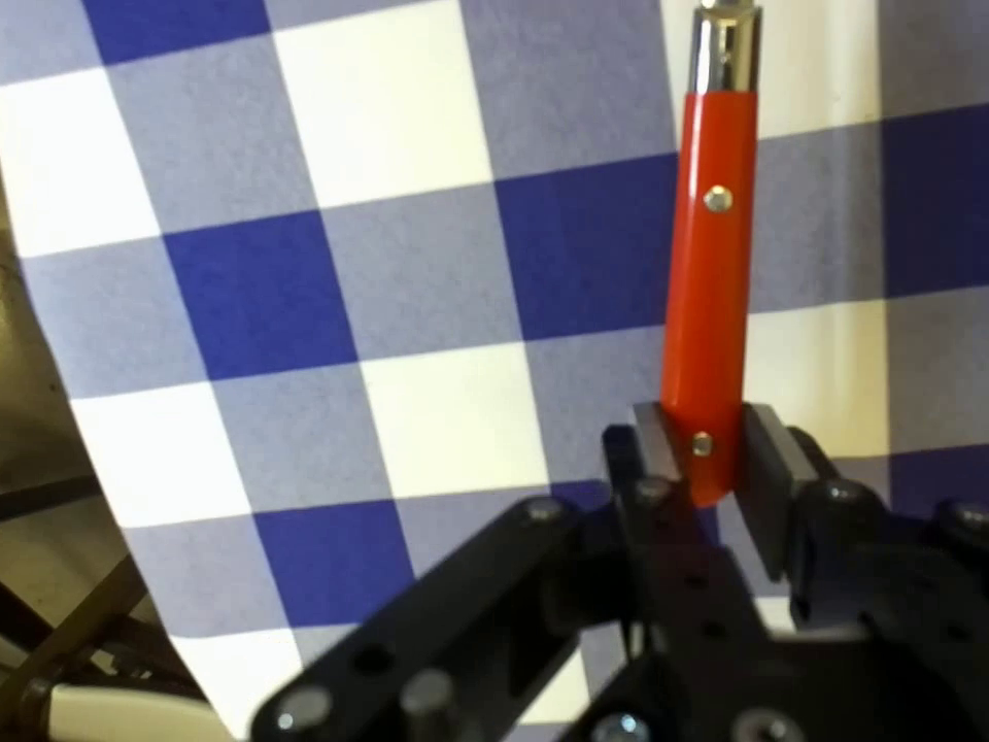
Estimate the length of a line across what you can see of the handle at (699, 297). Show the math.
True size ≈ 1.6 cm
Endpoints: (668, 296), (746, 300)
Size in pixels = sqrt((746 - 668)^2 + (300 - 296)^2) = 78 px
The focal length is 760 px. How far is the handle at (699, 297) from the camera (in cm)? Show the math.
Depth = focal length * true size / size in pixels = 760 * 1.6 / 78 = 15.6 cm
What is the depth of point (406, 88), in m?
0.178
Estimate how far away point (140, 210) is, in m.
0.194
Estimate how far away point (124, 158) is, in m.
0.190
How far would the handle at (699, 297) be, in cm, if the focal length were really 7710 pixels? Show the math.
Depth = focal length * true size / size in pixels = 7710 * 1.6 / 78 = 158.2 cm
